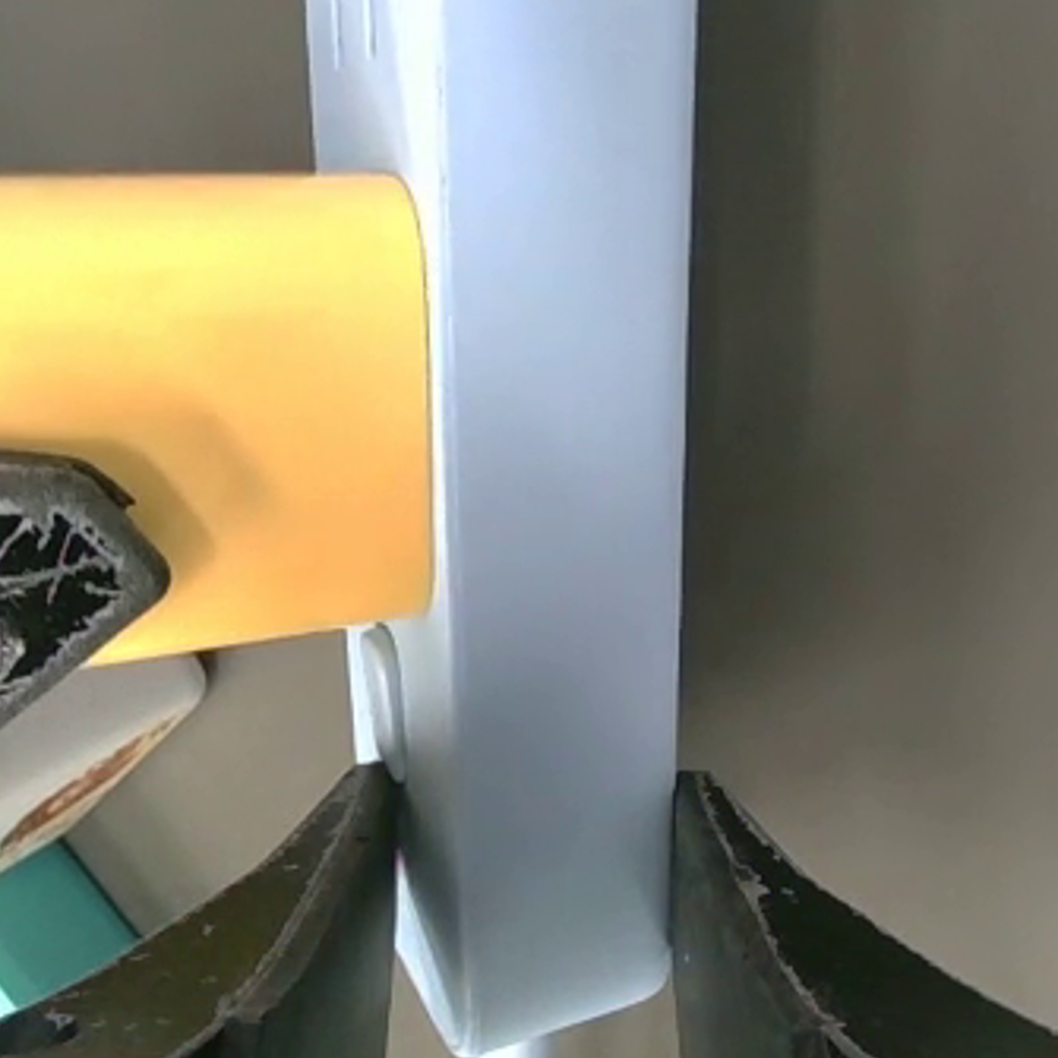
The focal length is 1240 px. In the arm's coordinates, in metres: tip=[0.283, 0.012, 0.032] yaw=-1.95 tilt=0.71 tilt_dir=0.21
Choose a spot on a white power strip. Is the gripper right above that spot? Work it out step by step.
White power strip: pixel (497, 4)
Going straight down, the gripper lands at: (540, 797)
Offset right in the picture ≈ 0.008 m (measured in the arm's xy plane; from this camera angle, the point appears left of the landing spot)
Offset up in the picture ≈ 0.082 m
Picture right, in the arm's axes = (cos(yaw), sin(yaw)) = (cos(-1.95), sin(-1.95)) = (-0.370, -0.929)
Picture up, in the arm's axes = (-sin(yaw), cos(yaw)) = (0.929, -0.370)
Move = offset right × picture right + offset up × picture up = 0.008 × (-0.370, -0.929) + 0.082 × (0.929, -0.370) = (0.073, -0.038) m
Goal = tip + move = (0.283, 0.012) + (0.073, -0.038) = (0.356, -0.026) m
Length of the move = √(0.073² + (-0.038)²) = 0.082 m
Lined up (within 0.02 m)? 0.082 ≥ 0.02, so no
